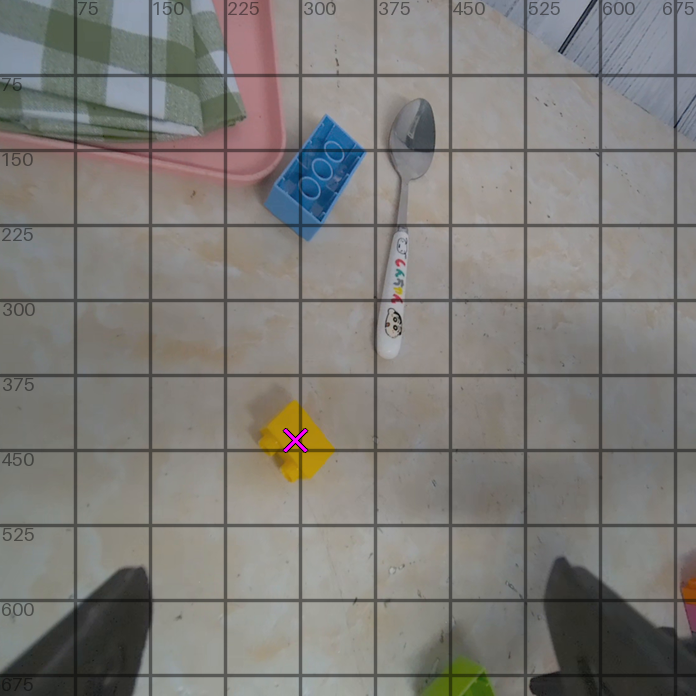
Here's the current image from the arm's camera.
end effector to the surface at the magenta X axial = 9.9 cm
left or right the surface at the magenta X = left
